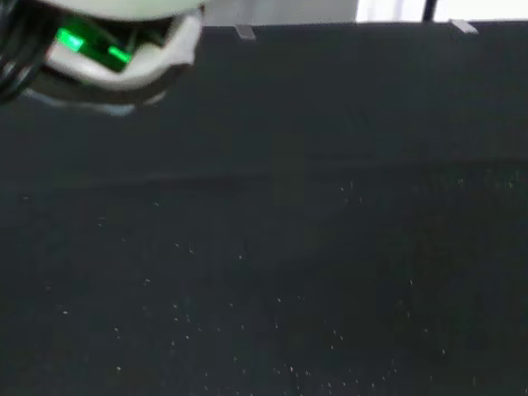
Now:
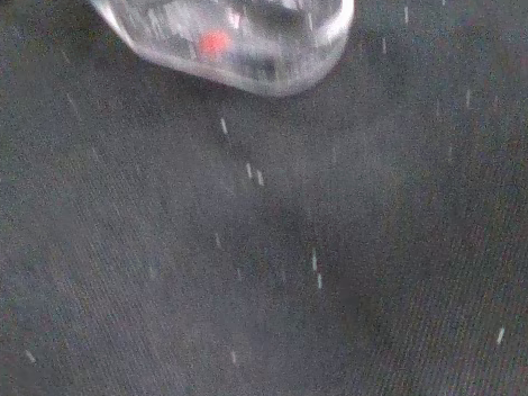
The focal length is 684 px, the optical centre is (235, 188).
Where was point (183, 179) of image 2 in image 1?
out of view
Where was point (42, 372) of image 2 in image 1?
out of view
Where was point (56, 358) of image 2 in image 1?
out of view
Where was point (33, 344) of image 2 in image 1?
out of view
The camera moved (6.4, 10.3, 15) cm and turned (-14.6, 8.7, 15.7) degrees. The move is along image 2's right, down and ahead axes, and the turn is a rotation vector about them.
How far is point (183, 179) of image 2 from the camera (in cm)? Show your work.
In image 1: out of view, so can't triangulate
Depth by eye ≈ 16.4 cm
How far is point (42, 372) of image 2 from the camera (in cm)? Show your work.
In image 1: out of view, so can't triangulate
Depth by eye ≈ 13.9 cm
